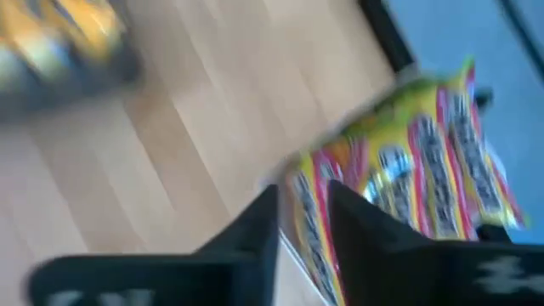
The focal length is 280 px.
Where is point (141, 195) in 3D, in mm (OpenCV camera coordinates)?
(-129, 42, 274)

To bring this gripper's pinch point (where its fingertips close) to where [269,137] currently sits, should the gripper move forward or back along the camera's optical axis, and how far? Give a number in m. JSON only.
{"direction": "forward", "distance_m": 0.187}

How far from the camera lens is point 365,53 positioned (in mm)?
315

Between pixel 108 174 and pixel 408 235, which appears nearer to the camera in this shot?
pixel 408 235

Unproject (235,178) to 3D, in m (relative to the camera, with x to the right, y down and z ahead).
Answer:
(-0.037, 0.026, 0.287)

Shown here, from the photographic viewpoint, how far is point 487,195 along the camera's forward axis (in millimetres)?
301

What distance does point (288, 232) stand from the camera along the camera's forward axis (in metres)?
0.29

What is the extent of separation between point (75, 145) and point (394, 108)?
33.3cm

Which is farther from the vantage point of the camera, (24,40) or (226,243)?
(24,40)

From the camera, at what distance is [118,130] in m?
0.28

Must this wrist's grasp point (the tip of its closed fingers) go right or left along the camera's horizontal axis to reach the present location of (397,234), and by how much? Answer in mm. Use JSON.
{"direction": "right", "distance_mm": 20}

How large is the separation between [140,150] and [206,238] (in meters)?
0.11

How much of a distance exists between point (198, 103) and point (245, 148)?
0.225ft

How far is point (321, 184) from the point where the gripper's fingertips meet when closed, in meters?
0.19

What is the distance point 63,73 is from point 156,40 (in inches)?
3.89

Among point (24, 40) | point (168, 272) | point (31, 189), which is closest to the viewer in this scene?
point (168, 272)

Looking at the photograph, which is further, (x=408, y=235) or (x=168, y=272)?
(x=408, y=235)

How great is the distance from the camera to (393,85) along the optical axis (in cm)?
31.7

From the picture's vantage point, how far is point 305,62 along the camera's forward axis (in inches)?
12.06

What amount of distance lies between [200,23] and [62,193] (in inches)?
8.76

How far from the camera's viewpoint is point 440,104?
0.29m

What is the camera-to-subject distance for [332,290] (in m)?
0.29

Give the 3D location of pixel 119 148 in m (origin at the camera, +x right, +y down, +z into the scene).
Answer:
(-0.153, -0.006, 0.277)

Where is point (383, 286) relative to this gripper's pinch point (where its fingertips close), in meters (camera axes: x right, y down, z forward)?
(0.014, 0.010, -0.050)

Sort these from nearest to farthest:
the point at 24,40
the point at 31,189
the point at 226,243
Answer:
the point at 226,243 < the point at 24,40 < the point at 31,189

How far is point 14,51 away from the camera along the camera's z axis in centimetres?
19.1

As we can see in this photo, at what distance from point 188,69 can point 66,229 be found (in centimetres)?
19.9
